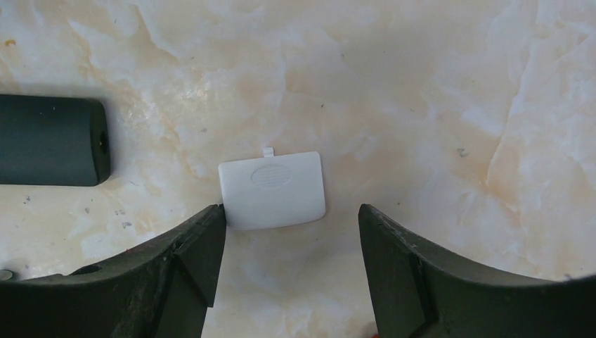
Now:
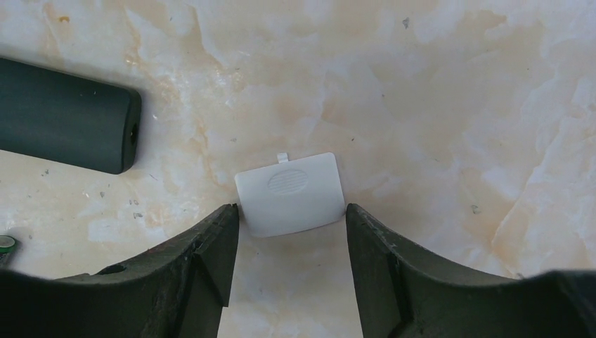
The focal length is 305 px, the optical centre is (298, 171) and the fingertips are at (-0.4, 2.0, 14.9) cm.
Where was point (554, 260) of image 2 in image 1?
[553, 188]
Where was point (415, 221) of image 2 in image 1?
[405, 175]
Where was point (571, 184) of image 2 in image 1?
[555, 108]
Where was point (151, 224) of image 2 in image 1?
[141, 230]
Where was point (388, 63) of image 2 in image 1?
[340, 20]
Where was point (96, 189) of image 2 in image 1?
[80, 206]
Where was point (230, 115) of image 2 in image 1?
[195, 105]
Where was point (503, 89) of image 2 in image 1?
[463, 23]
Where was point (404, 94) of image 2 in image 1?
[363, 49]
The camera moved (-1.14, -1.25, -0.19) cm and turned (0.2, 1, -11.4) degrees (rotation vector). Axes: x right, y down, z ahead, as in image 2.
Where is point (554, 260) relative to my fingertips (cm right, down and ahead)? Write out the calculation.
In image 1: (553, 188)
Lens distortion: small
Without the rotation = (553, 188) rotated by (-0.2, -1, 11.4) degrees = (536, 238)
Disparity in y = 238 - 260 = -22 px
Pixels from centre = 238 - 171 = 67 px
Depth = (focal length × move down - pixels from centre × move ahead) / disparity = (305 × (-1.25) - 67 × (-0.19)) / (-22) = (-381.25 - (-12.73)) / (-22) = -368.52 / (-22) = 16.8 cm
Right of the camera ≈ 14.3 cm
Down from the camera ≈ 4.9 cm
Offset = (right, down, depth) - fingertips = (14.3, 4.9, 16.8) - (-0.4, 2.0, 14.9) = (14.7, 2.9, 1.9) cm
Would closing now pinch that exact spot? no
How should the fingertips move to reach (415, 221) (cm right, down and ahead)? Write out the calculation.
In image 1: (405, 175)
Lens distortion: small
Without the rotation = (405, 175) rotated by (-0.2, -1, 11.4) degrees = (396, 196)
Disparity in y = 196 - 221 = -25 px
Pixels from centre = 196 - 171 = 25 px
Depth = (focal length × move down - pixels from centre × move ahead) / disparity = (305 × (-1.25) - 25 × (-0.19)) / (-25) = (-381.25 - (-4.75)) / (-25) = -376.5 / (-25) = 15.1 cm
Right of the camera = (x - centre x) × depth / focal length = (415 - 298) × 15.1 / 305 = 5.8 cm
Down from the camera = (y - centre y) × depth / focal length = (221 - 171) × 15.1 / 305 = 2.5 cm
Offset = (right, down, depth) - fingertips = (5.8, 2.5, 15.1) - (-0.4, 2.0, 14.9) = (6.2, 0.5, 0.2) cm
Would closing now pinch that exact spot? no
